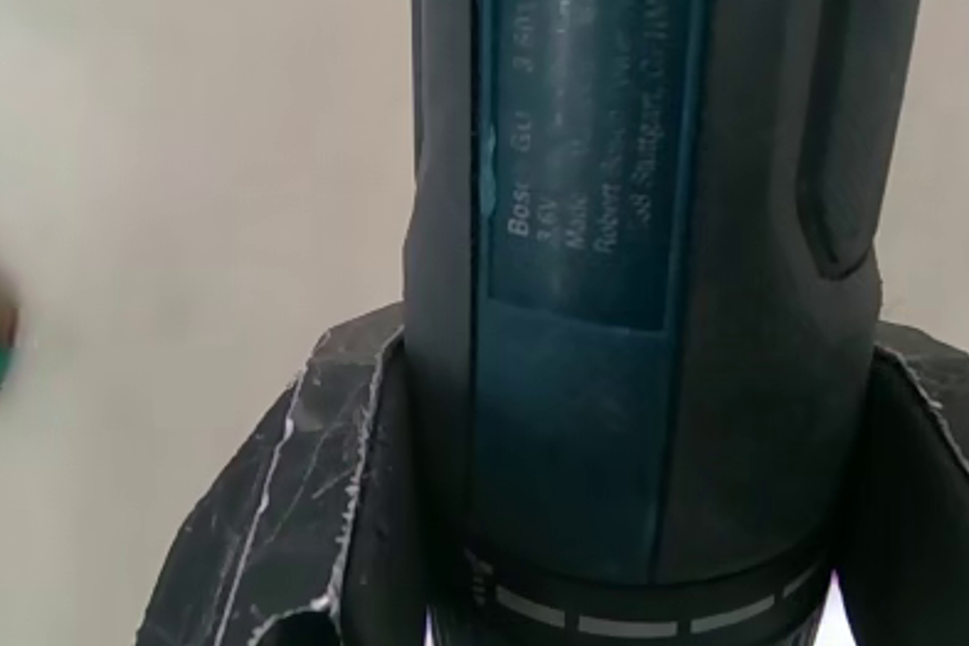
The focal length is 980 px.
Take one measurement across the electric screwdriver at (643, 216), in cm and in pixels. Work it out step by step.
Actual size ~ 3.3 cm
Edge pixels: (413, 216), (876, 218)
Size in pixels = sqrt((876 - 413)**2 + (218 - 216)**2) = 463 px
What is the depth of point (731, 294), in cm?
6.3
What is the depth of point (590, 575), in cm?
7.1
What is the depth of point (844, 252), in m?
0.067
